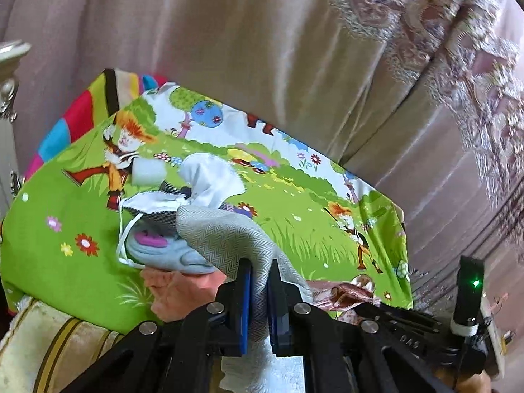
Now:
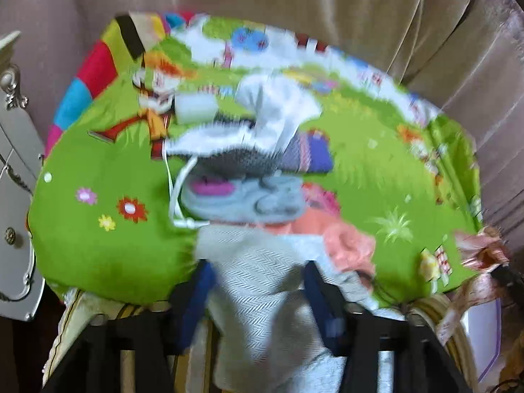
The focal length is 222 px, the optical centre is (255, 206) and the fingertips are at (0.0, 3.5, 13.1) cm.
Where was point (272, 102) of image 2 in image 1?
[206, 179]
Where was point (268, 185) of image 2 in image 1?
[193, 244]
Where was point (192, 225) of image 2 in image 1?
[132, 265]
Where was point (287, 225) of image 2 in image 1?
[205, 276]
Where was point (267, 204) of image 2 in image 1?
[190, 258]
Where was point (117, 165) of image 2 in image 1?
[80, 205]
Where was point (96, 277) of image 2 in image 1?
[51, 290]
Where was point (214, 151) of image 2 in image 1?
[155, 212]
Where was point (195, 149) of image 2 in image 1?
[142, 208]
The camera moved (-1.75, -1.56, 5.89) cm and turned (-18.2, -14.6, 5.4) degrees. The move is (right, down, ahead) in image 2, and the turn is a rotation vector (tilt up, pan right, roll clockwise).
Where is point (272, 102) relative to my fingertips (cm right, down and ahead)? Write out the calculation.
Match in image 1: (206, 179)
Lens distortion: too large to triangulate
Depth: about 19.6 cm
Right of the camera: about 1.6 cm
Down from the camera: about -10.0 cm
From the fingertips = (right, down, depth) - fingertips = (1.6, -10.0, 19.6) - (0.0, 3.5, 13.1) = (1.6, -13.5, 6.5) cm
Between the fingers? no
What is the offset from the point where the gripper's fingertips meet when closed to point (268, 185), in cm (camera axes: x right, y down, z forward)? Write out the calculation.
Match in image 1: (193, 244)
Lens distortion: too large to triangulate
Depth: about 21.2 cm
Right of the camera = (x - centre x) * depth / focal length = (268 - 255) * 21.2 / 222 = 1.2 cm
Down from the camera = (y - centre y) * depth / focal length = (185 - 206) * 21.2 / 222 = -2.0 cm
From the fingertips = (right, down, depth) - fingertips = (1.2, -2.0, 21.2) - (0.0, 3.5, 13.1) = (1.2, -5.5, 8.1) cm
Between the fingers? no
